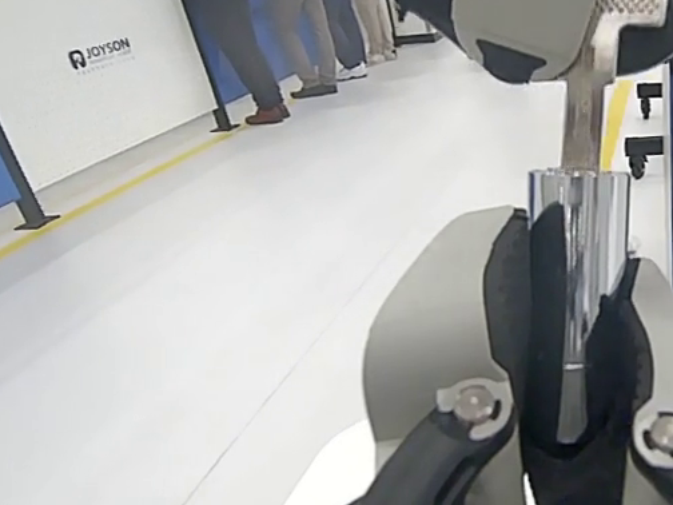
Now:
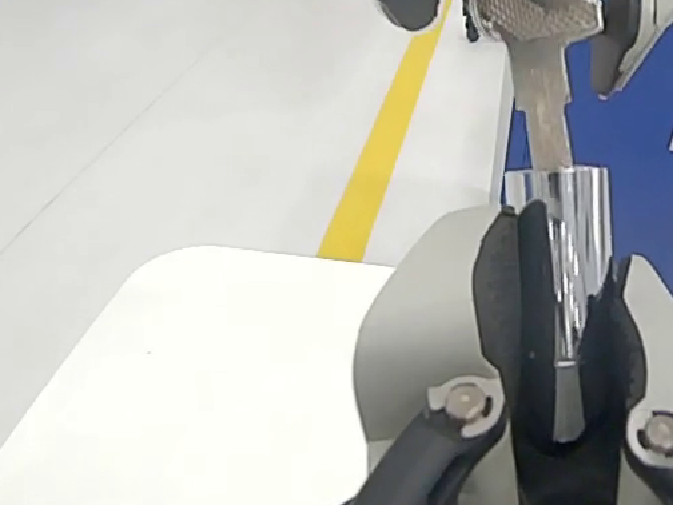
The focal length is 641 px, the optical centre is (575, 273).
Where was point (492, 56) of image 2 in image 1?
[654, 190]
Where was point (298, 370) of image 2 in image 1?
out of view
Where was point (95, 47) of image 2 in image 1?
[322, 237]
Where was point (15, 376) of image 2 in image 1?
out of view
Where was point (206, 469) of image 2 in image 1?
out of view
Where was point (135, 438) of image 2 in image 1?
out of view
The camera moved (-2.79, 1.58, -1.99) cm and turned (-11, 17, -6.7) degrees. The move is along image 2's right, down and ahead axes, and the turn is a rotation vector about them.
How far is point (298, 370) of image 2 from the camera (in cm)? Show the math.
In image 1: out of view, so can't triangulate
Estimated depth ≈ 43.9 cm
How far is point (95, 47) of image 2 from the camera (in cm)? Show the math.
In image 1: (322, 237)
Lens distortion: too large to triangulate
Estimated depth ≈ 200.1 cm
